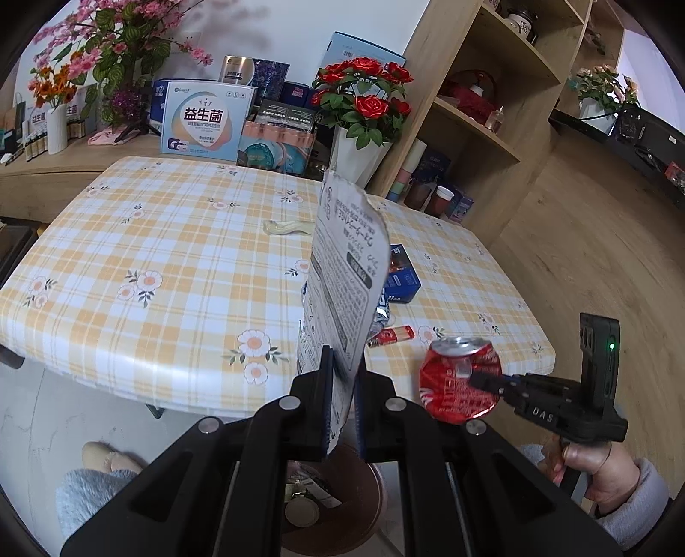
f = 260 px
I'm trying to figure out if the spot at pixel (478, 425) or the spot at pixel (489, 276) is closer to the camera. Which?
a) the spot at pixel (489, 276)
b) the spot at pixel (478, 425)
b
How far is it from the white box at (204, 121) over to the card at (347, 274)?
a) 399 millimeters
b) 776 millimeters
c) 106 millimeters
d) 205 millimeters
b
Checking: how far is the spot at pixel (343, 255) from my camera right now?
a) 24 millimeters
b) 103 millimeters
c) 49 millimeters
b
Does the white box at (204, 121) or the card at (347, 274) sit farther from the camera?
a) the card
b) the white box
b
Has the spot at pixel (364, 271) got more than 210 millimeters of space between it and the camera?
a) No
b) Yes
a
